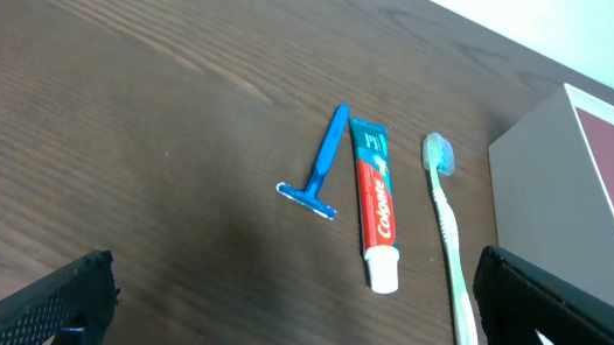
To grasp the toothpaste tube, what opening width is needed (cm)?
2.2 cm
Based on this photo, what's the distance between the toothpaste tube located at (369,133) and the blue razor located at (304,197)?
A: 9.1 cm B: 88.0 cm C: 41.3 cm D: 19.3 cm
A
i need the depth for the toothpaste tube
A: 65.7 cm B: 7.3 cm C: 31.6 cm D: 15.2 cm
C
please estimate depth for the blue razor
A: 26.1 cm B: 55.7 cm C: 252.6 cm D: 118.6 cm
A
Give the depth of the toothbrush relative to the camera.
A: 10.0 cm B: 18.0 cm C: 32.4 cm
C
